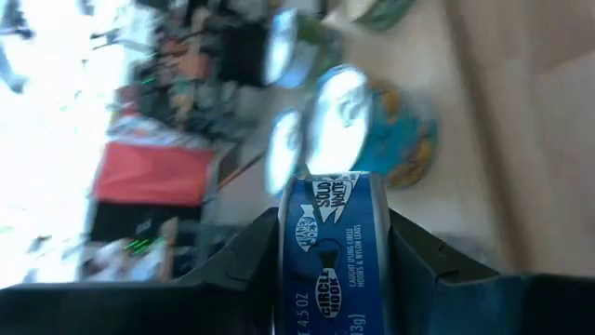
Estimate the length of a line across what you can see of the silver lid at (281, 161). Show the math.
Real size ≈ 8.3 cm
Endpoints: (275, 194), (292, 109)
Apparent size = √((292 - 275)² + (194 - 109)²) = 87 px
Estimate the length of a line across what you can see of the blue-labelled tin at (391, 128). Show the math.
Real size ≈ 9.5 cm
Endpoints: (311, 116), (436, 136)
Apparent size = √((436 - 311)² + (136 - 116)²) = 127 px
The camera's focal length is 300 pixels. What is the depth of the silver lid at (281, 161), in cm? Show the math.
Distance = focal length × real size / apparent size = 300 × 8.3 / 87 = 28.6 cm
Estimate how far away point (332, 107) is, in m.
0.221
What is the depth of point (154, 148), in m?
3.903
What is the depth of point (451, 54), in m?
0.212
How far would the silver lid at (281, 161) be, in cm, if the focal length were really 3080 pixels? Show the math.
Distance = focal length × real size / apparent size = 3080 × 8.3 / 87 = 293.8 cm
